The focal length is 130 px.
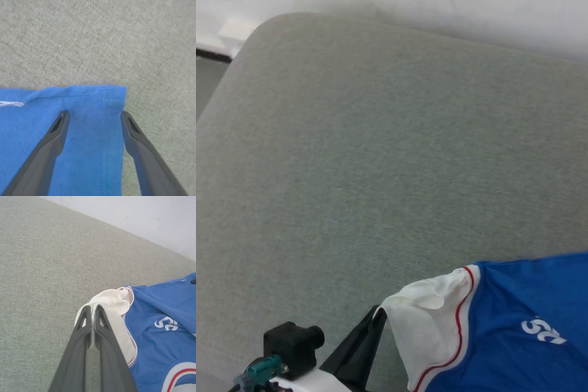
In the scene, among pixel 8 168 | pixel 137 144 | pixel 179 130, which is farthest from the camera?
pixel 179 130

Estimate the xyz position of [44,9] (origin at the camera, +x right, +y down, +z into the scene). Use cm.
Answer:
(-4.3, -7.1, 10.4)

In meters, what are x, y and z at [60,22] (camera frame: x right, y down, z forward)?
(-0.031, -0.061, 0.107)

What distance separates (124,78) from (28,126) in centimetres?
9.1

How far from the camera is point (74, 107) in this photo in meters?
0.115

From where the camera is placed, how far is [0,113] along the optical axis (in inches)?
4.08

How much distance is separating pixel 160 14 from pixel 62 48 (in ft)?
0.319

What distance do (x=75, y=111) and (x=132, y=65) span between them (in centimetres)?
6.6

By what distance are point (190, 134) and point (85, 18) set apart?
0.503 feet

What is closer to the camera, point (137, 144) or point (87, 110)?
point (137, 144)

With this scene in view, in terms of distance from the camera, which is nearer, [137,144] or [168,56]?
[137,144]

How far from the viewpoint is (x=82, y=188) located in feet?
0.393

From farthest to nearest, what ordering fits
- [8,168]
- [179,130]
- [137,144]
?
[179,130] > [8,168] > [137,144]

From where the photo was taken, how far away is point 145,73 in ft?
0.412

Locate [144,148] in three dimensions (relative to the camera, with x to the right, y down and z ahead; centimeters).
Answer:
(2.6, 2.7, 7.4)

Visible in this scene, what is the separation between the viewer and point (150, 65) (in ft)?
0.414

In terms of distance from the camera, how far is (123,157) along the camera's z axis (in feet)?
0.396

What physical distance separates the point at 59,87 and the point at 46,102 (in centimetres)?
1.6

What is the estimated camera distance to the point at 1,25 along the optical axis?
3.90 inches

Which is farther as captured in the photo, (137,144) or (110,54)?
(110,54)

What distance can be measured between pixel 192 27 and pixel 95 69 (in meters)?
0.109

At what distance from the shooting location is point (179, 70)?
5.21 inches

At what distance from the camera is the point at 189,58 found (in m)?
0.134
